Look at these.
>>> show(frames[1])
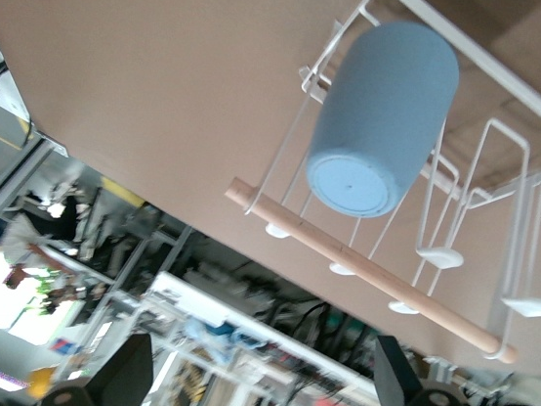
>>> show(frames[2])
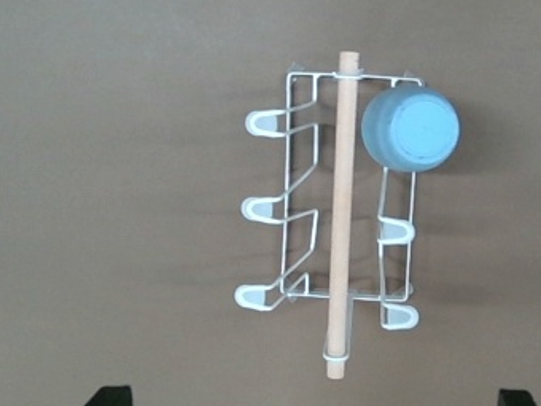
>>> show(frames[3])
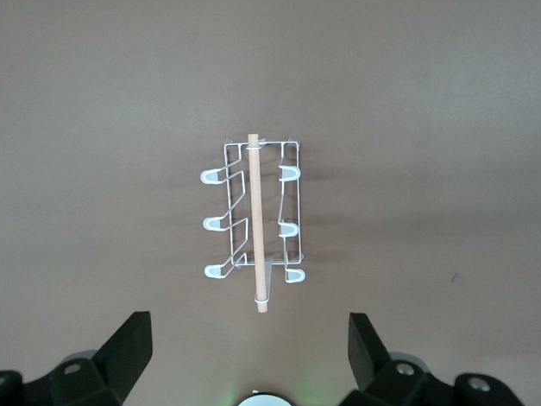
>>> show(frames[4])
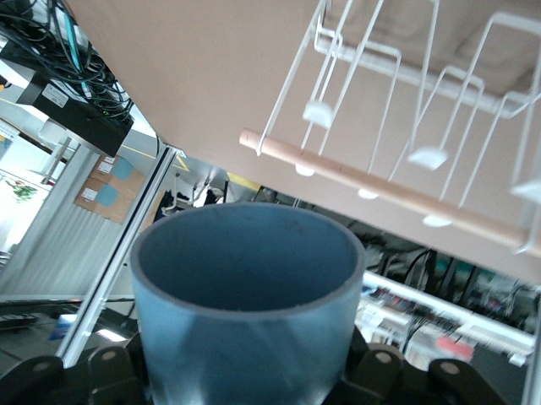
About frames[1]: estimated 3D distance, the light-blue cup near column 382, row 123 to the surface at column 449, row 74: 68 mm
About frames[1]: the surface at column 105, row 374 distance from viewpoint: 119 mm
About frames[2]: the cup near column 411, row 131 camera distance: 451 mm
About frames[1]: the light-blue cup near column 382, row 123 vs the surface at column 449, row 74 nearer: The light-blue cup near column 382, row 123
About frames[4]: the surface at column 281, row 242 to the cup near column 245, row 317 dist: 68 mm
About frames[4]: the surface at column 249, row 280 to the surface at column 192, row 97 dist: 550 mm
